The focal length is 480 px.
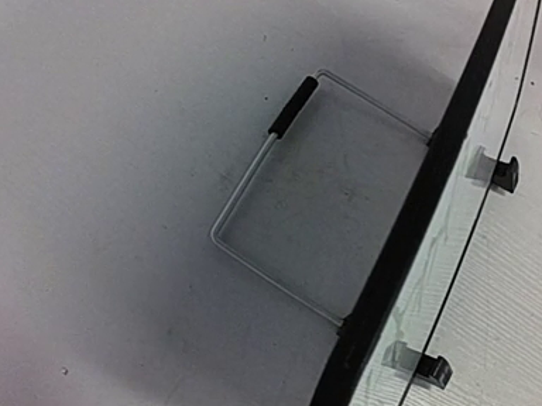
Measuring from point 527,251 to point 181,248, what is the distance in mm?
246

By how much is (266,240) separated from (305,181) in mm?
50

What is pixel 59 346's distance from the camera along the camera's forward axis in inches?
10.50

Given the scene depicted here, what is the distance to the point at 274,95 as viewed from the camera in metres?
0.347

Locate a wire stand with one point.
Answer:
(294,109)

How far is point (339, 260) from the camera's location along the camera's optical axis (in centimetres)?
30.4

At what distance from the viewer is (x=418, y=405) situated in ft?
0.888

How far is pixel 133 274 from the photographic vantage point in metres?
0.288

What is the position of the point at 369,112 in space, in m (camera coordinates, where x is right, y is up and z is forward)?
(0.073, 0.068, 0.350)

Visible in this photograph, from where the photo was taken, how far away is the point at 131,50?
0.353 m

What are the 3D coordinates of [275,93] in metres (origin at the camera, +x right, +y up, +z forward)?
(0.003, 0.080, 0.348)

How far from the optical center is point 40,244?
0.289 metres

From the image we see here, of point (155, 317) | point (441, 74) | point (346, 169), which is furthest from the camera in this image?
point (441, 74)

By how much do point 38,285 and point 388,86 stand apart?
0.291m

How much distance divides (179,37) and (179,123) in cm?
8.1

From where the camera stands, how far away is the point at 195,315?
0.283 m

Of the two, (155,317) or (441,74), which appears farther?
(441,74)

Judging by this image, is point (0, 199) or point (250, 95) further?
point (250, 95)
